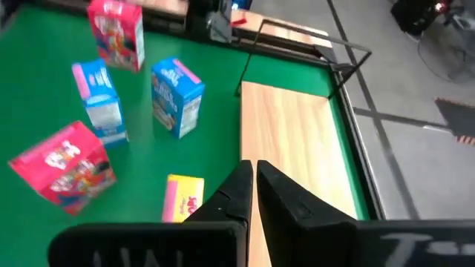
Ignoring left-right and up-down, how far ahead of the fingers along the approach axis is the red cereal carton located at (63, 167) (cm)? Digits only.
=> 12.0
Work out how far left or right the red cereal carton located at (63, 167) is from the claw. (in cm) Digits only. Count left as positive.
=> 18.7
Current distance from fingertips to the blue cereal carton located at (177, 85) (cm)? Digits only.
=> 26.0
